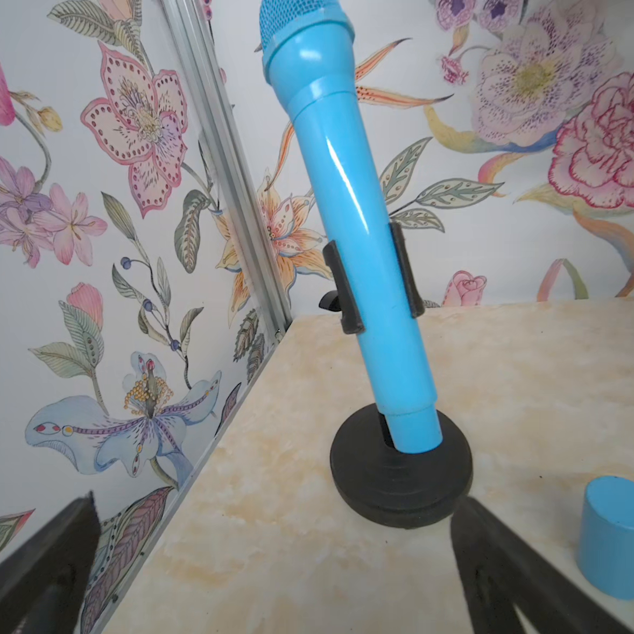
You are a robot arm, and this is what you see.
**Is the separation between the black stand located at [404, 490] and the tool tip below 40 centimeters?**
Yes

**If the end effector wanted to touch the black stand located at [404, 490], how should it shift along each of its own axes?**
Right 9.4 centimeters, down 13.8 centimeters, forward 11.9 centimeters

